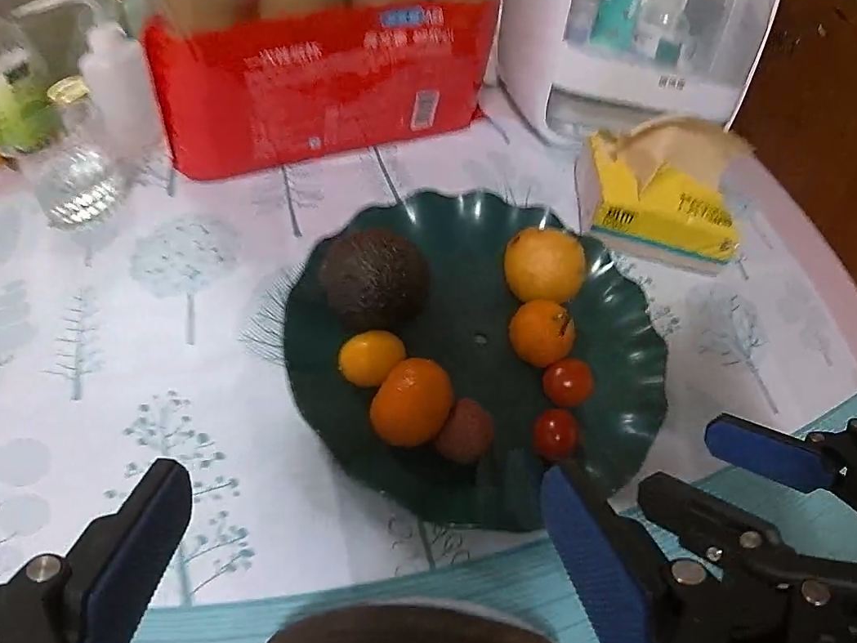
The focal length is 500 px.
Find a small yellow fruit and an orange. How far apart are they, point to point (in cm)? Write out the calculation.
Small yellow fruit: at (370, 356), depth ≈ 27.1 cm
Orange: at (415, 397), depth ≈ 24.5 cm
Difference in the image plane ≈ 2.9 cm
Depth difference = 27.1 - 24.5 = 2.6 cm
Straight-line distance = √(difference in the image plane² + depth difference²) = √(2.9² + 2.6²) = 3.9 cm
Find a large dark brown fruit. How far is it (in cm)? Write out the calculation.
Location: (374, 271)
Edge pixels: (321, 282), (428, 276)
Size in pixels = √((428 - 321)² + (282 - 276)²) = 107 px
Real size ≈ 6.2 cm
Distance = focal length × real size / size in pixels = 500 × 6.2 / 107 = 29.0 cm
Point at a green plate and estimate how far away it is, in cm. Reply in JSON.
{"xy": [461, 234], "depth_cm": 35.1}
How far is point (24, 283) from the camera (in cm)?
34.0
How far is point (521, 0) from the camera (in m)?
0.379
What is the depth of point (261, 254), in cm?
35.6
